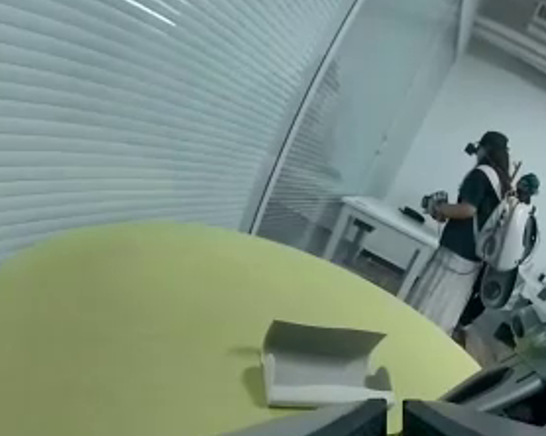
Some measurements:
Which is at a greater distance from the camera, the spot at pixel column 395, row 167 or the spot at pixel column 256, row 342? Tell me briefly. I'd go with the spot at pixel column 395, row 167.
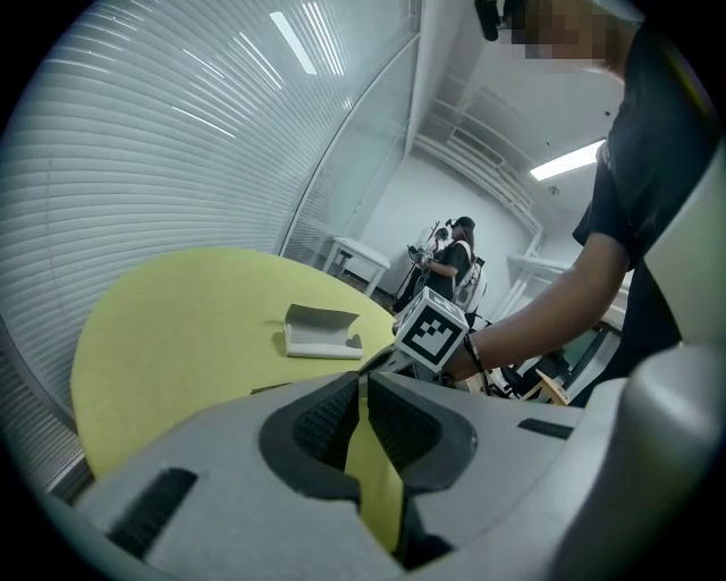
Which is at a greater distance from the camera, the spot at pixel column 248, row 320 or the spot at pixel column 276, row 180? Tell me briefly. I'd go with the spot at pixel column 276, row 180.
